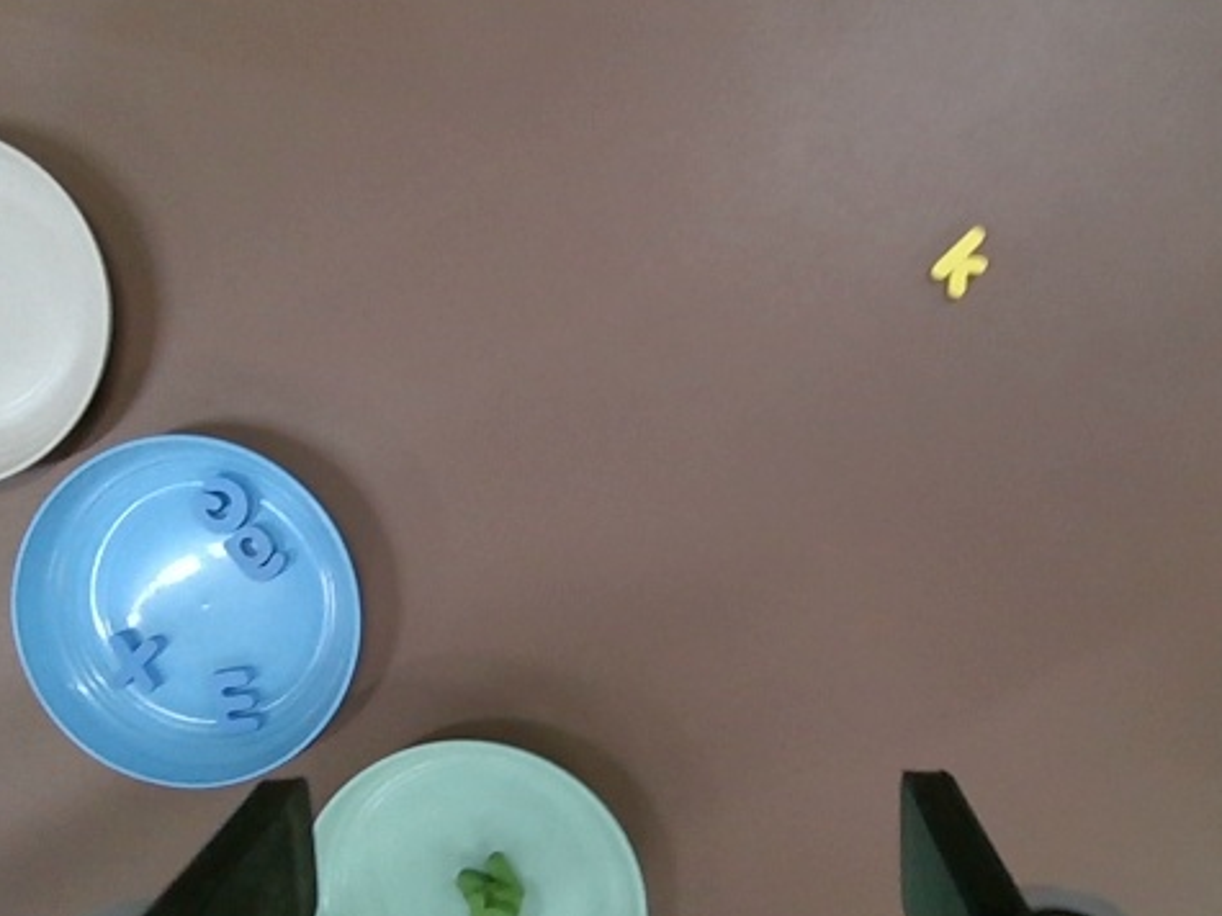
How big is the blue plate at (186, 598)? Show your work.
True span ≈ 19.7 cm
Opposite edges: (186, 436), (186, 786)
Span in pixels = 786 − 436 = 350 px
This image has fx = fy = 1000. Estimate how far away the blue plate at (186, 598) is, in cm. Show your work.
Depth = focal length × true span / span in pixels = 1000 × 19.7 / 350 = 56.3 cm
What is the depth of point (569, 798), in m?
0.557
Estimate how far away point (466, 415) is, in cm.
55.4
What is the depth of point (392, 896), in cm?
57.0
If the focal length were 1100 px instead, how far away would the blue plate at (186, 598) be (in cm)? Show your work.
Depth = focal length × true span / span in pixels = 1100 × 19.7 / 350 = 61.9 cm
